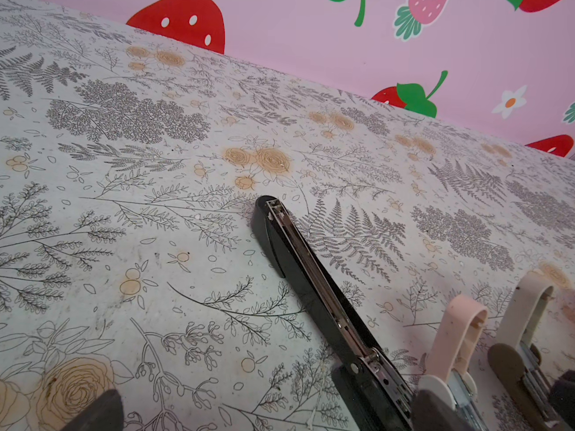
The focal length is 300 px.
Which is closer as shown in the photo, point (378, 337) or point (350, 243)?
point (378, 337)

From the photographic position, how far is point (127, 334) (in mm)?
175

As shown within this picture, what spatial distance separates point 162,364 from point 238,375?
0.047 metres

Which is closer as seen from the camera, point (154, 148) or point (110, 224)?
point (110, 224)

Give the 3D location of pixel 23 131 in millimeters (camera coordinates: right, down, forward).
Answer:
(-234, -70, 253)

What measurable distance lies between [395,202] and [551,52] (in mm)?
486

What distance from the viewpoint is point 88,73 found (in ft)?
1.113

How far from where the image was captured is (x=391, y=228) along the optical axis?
0.333m

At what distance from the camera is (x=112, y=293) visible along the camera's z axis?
0.188 m

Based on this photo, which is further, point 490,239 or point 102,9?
point 102,9

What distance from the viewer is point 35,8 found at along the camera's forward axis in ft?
1.295

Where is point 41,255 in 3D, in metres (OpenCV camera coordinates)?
(-0.166, 0.025, 0.188)

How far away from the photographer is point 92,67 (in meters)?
0.349

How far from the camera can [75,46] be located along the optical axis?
366 mm

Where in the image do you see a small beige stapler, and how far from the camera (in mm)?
(522, 307), 234 mm

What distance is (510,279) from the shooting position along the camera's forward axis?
34.3cm

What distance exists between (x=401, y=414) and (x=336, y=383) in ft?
0.139

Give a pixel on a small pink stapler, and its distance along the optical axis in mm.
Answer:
[458, 329], 183 mm

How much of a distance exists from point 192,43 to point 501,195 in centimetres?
54.5
